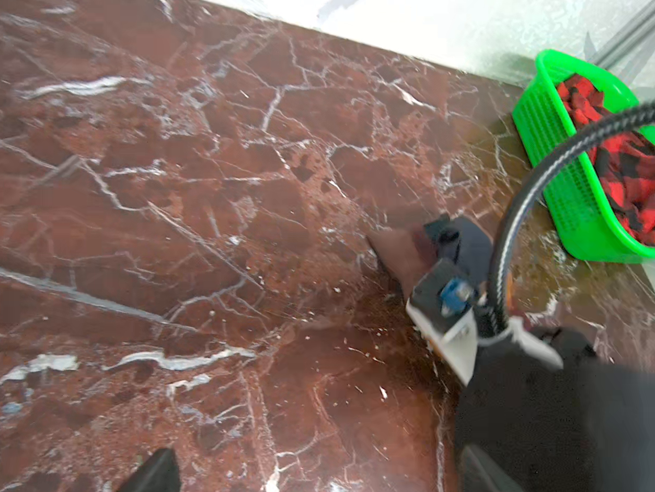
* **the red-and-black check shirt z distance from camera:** 60 cm
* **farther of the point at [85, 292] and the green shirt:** not in this picture
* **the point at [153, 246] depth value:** 34 cm
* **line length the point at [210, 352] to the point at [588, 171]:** 56 cm
